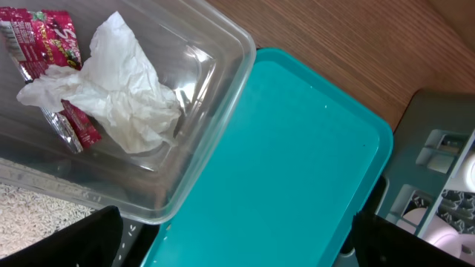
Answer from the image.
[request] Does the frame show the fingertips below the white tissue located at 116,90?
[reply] Yes.
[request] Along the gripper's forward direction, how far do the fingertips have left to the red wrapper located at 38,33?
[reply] 17 cm.
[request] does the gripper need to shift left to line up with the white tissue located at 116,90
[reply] Yes.
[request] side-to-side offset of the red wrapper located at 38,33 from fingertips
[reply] 18 cm left.
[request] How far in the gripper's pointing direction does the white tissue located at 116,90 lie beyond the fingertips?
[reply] 17 cm.
